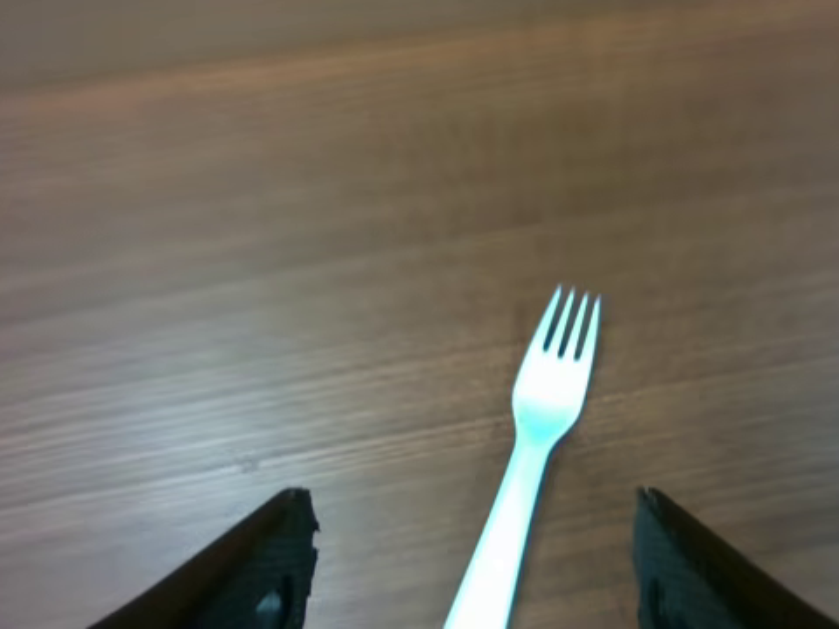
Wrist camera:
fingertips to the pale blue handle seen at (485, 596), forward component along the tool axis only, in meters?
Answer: Approx. 0.06 meters
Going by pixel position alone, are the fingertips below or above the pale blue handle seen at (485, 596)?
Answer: Above
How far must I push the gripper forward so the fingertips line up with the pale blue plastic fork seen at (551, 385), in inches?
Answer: Approx. 4 inches
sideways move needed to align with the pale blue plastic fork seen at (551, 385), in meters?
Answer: 0.03 meters to the right
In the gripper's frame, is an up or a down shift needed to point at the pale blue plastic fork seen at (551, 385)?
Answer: Down
